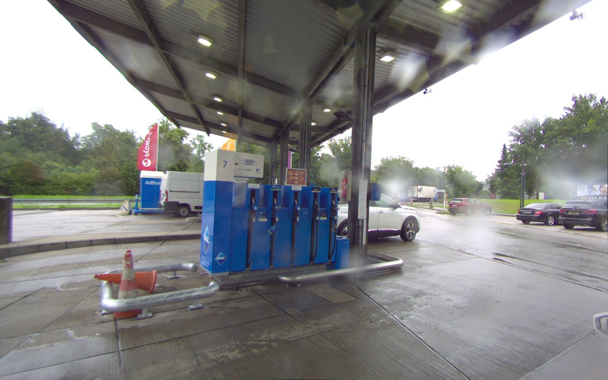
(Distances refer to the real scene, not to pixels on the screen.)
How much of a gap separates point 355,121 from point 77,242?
7323mm

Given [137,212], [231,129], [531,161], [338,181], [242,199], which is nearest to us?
[242,199]

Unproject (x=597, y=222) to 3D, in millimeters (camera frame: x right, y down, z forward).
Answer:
(15233, 1514, 16341)

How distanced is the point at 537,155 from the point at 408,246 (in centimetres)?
5020

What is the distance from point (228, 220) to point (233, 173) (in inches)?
27.3

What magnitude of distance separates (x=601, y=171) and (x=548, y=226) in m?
45.4

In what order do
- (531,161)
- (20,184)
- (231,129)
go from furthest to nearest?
(531,161) > (20,184) > (231,129)

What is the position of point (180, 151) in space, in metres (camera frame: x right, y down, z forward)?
(-16.66, -5.14, 41.36)

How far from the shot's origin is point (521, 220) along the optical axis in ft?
69.2

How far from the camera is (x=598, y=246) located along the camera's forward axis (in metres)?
9.74

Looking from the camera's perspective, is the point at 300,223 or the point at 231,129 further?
the point at 231,129

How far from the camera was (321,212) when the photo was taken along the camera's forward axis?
5659 mm

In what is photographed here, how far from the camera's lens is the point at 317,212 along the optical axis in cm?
561

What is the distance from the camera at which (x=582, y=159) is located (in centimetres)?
4054

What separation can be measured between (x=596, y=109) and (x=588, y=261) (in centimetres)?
4913

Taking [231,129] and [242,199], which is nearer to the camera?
[242,199]

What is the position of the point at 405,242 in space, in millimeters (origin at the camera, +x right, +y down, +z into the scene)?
(2961, 1438, 9293)

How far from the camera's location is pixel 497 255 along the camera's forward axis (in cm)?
792

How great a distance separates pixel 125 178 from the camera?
39.1m

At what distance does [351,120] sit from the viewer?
6.35 m

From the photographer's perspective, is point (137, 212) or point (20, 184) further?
point (20, 184)

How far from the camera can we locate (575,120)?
44.2 m

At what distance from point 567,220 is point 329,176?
44.3 m
